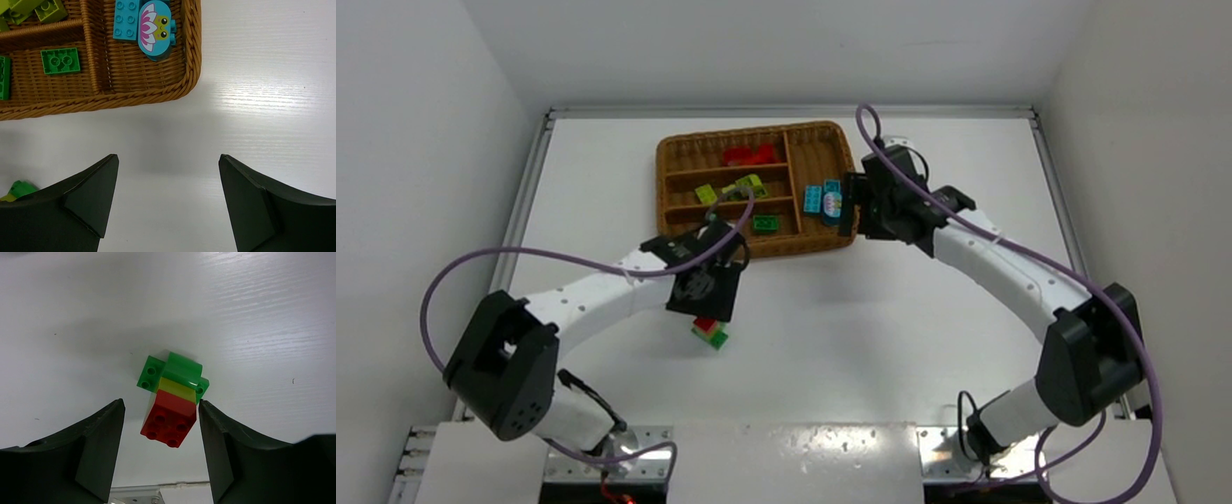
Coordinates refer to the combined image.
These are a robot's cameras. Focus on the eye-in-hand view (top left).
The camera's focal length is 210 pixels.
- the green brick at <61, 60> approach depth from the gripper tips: 18.2 cm.
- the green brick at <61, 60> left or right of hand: Left.
